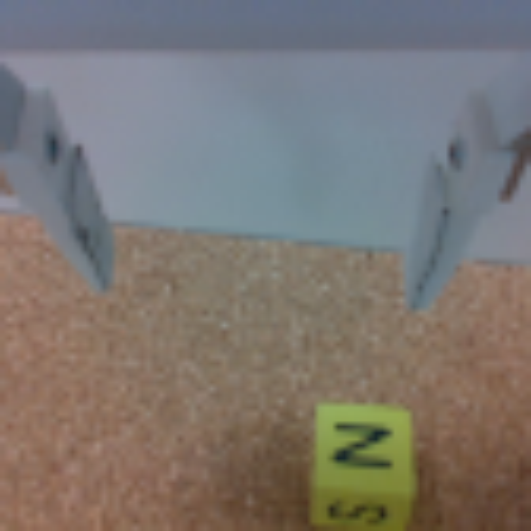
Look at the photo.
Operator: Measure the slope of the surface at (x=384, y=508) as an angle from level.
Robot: 87°
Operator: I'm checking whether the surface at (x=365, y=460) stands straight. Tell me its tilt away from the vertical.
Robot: 86°
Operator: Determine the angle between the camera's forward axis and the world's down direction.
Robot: 43°
